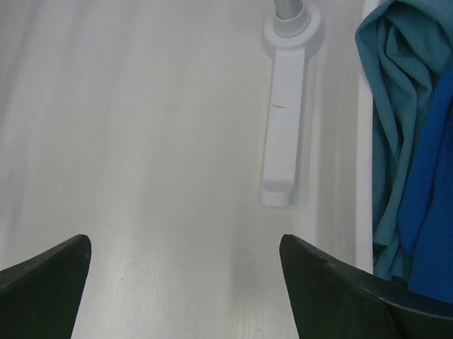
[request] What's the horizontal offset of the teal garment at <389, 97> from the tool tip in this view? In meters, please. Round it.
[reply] From here, 0.14 meters right.
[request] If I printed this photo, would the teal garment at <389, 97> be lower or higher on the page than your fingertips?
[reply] In the photo, the teal garment at <389, 97> appears higher than the fingertips.
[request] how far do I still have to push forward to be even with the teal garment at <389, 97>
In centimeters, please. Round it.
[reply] 11 centimeters ahead.
